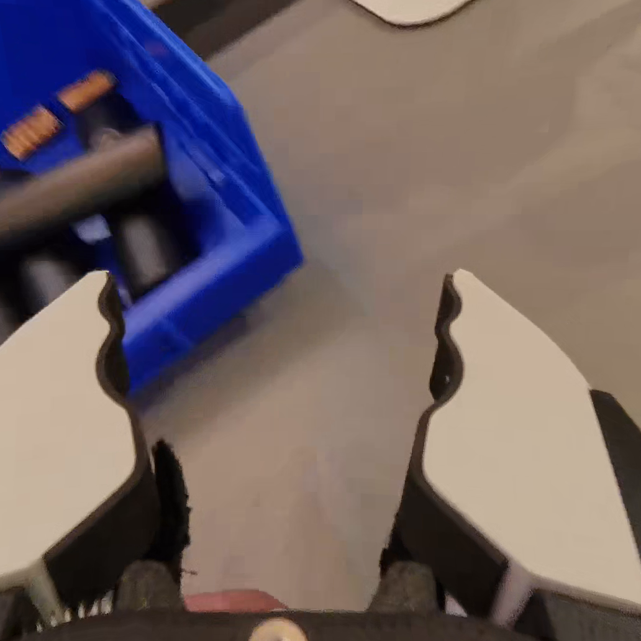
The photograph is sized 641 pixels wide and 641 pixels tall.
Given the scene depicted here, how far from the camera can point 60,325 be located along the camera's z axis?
0.10 metres

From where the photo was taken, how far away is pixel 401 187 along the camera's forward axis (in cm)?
25.9

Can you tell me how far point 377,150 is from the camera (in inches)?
10.77

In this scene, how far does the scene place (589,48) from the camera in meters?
0.27

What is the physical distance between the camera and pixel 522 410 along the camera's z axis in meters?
0.09

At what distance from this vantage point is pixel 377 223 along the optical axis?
25.2cm

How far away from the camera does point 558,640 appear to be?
0.06 meters

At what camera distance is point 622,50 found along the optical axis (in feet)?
0.86

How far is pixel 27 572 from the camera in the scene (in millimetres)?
57
